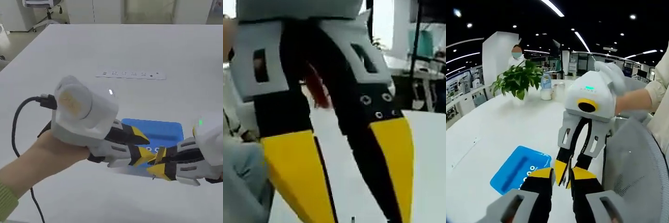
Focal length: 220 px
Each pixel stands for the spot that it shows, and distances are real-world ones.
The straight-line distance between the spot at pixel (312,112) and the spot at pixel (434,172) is 41.7 cm.
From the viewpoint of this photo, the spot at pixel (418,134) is 55.5 cm away.
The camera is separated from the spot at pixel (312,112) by 69.0 cm.
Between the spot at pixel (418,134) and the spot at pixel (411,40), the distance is 152.4 cm.
